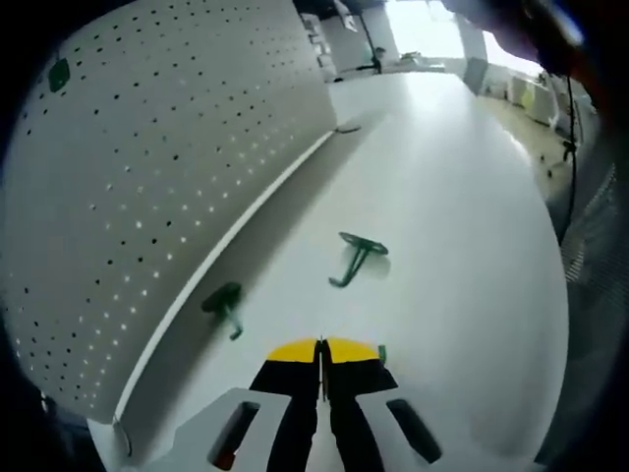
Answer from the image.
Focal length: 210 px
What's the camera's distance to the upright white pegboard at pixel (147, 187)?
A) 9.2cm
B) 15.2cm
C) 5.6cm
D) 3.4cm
B
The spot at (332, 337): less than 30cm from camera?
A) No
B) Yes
B
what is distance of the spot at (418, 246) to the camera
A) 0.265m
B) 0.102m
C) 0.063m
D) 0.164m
D
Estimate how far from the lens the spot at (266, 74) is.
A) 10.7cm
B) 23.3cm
B
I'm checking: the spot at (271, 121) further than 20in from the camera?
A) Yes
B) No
B
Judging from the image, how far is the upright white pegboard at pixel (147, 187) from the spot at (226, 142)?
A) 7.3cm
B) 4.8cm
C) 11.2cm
C
